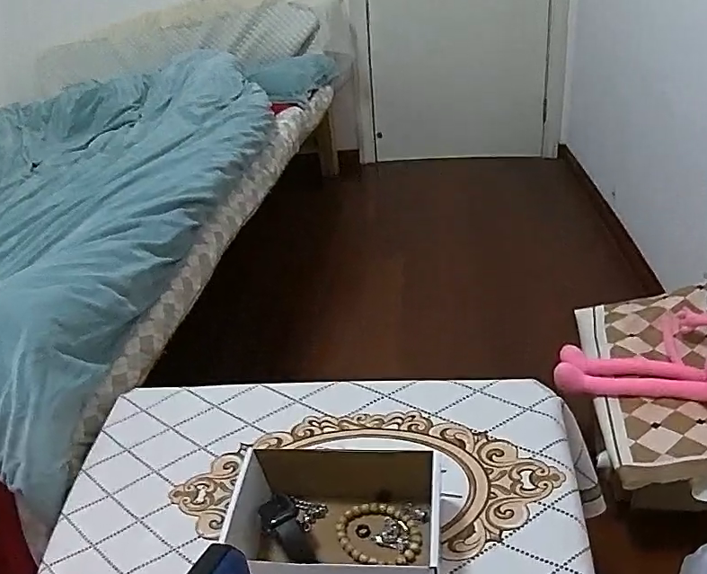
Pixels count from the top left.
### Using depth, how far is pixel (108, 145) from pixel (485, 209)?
1.39 m

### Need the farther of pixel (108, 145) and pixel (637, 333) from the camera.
pixel (108, 145)

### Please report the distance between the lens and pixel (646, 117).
1.44 m

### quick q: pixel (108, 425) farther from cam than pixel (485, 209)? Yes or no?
no

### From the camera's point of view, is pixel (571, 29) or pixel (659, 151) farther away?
pixel (571, 29)

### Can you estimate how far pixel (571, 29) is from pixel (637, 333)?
1.75 m

